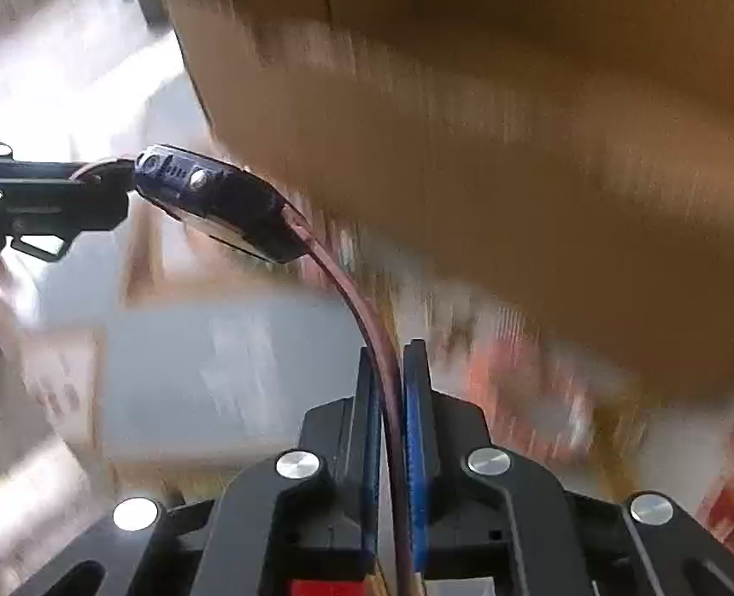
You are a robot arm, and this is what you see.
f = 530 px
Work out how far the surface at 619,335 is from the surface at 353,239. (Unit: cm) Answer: 13.4 centimeters
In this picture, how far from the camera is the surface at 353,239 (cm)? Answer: 26.0 centimeters
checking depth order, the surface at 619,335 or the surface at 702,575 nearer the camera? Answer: the surface at 702,575
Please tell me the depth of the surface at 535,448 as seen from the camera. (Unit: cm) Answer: 19.5 centimeters
